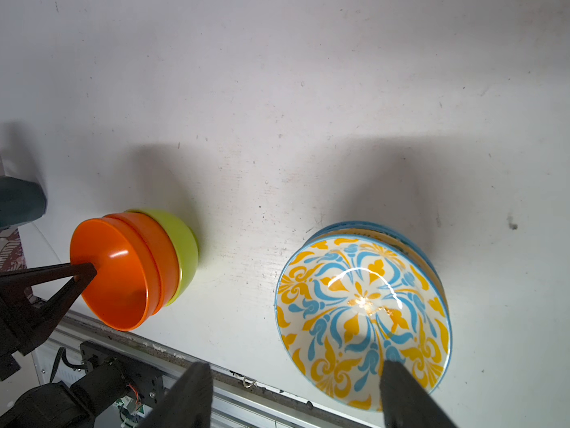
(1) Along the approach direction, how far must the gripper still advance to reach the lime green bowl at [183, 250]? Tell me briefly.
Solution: About 19.1 centimeters along the axis.
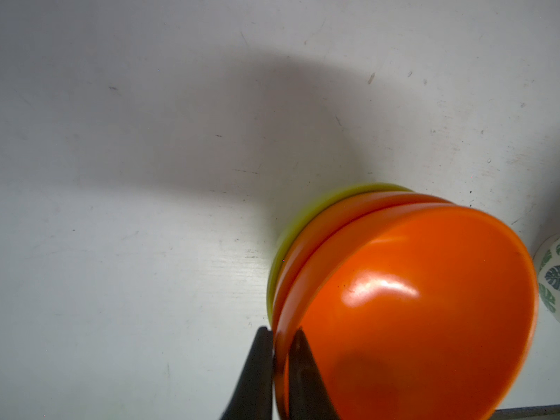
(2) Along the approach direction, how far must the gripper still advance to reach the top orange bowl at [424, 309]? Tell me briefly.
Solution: About 2.8 centimeters along the axis.
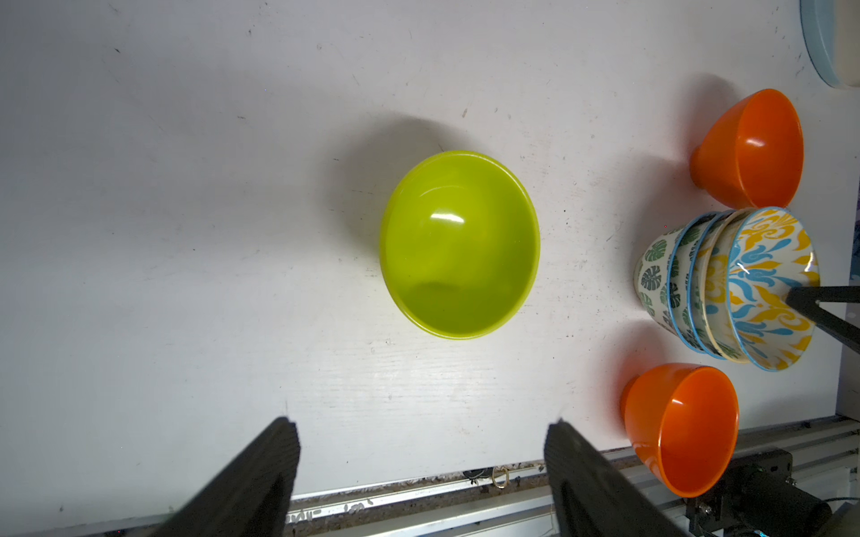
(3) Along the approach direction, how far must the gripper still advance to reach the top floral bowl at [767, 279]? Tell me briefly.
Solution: About 17.4 centimeters along the axis.
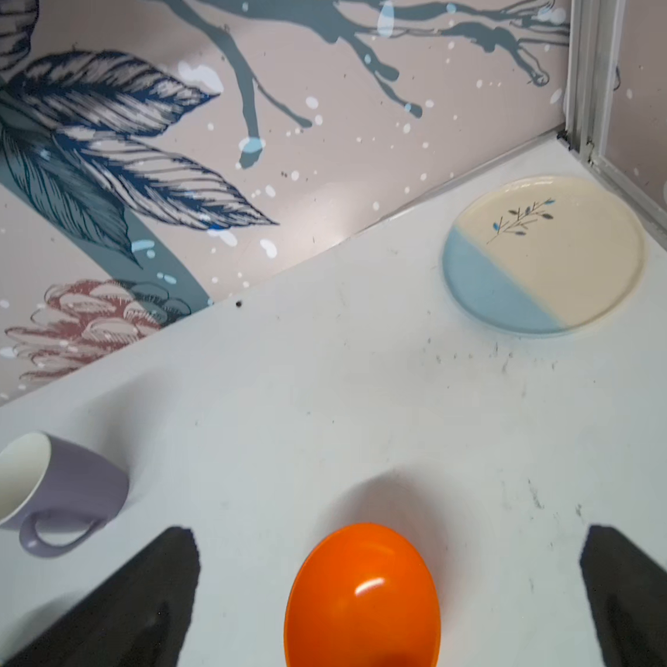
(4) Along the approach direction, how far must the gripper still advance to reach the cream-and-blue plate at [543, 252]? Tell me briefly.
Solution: About 36.1 centimeters along the axis.
